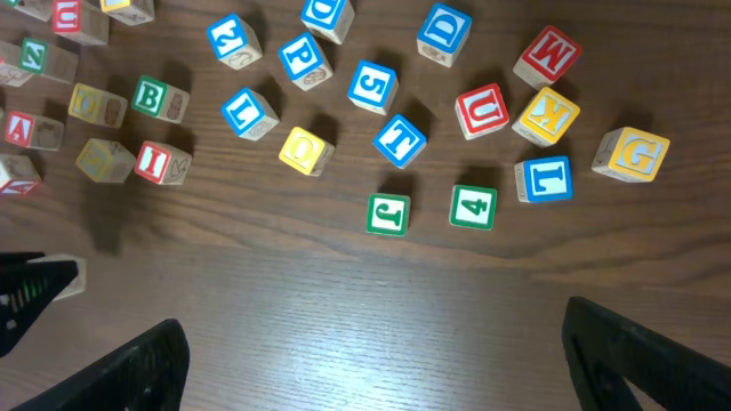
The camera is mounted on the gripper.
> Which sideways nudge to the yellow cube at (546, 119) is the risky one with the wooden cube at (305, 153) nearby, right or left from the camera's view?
Left
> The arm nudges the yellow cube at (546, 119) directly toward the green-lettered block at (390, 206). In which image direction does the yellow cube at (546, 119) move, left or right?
Left
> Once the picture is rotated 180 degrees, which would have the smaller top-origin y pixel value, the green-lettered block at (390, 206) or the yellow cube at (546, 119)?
The green-lettered block
